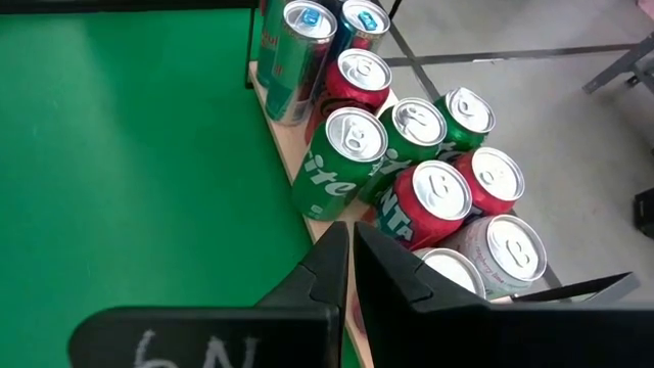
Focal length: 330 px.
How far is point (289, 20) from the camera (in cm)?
30.2
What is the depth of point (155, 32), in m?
0.48
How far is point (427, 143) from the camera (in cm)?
28.9
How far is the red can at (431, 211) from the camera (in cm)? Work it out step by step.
Real size: about 6.1 cm
Opposite edges: (395, 180), (454, 230)
Size in the image = sqrt((454 - 395)^2 + (230 - 180)^2) = 77 px
Distance = focal length * real size / size in the image = 330 * 6.1 / 77 = 26.1 cm
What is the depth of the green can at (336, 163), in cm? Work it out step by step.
Real size: about 5.8 cm
Opposite edges: (311, 142), (362, 185)
Size in the image = sqrt((362 - 311)^2 + (185 - 142)^2) = 67 px
Distance = focal length * real size / size in the image = 330 * 5.8 / 67 = 28.6 cm
